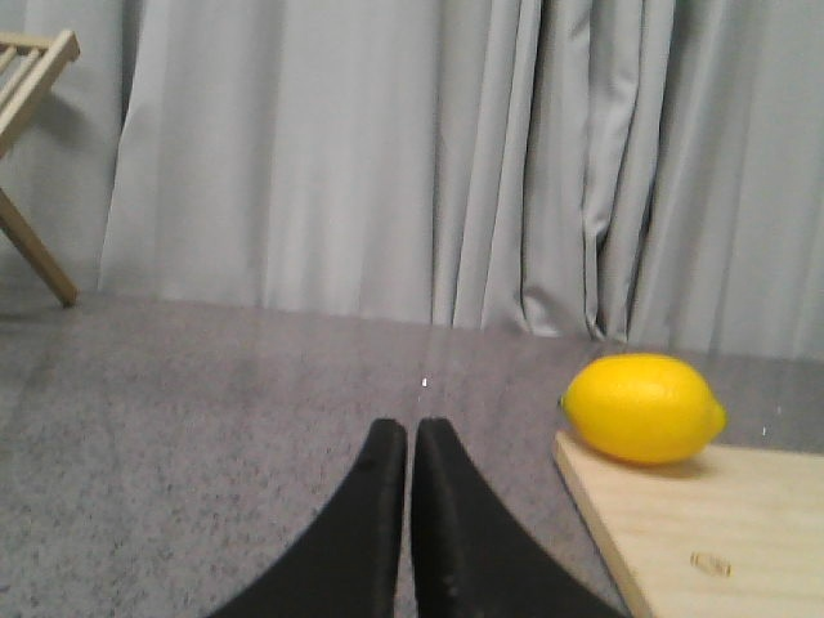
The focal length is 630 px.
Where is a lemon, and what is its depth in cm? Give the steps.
Location: (644, 406)
Edges: (590, 445), (698, 370)
Apparent size = √((698 − 590)² + (445 − 370)²) = 131 px
Physical size ≈ 7.5 cm
Depth = focal length × physical size / apparent size = 630 × 7.5 / 131 = 36.1 cm
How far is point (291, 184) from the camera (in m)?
0.719
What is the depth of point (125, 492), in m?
0.328
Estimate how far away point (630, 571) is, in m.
0.276
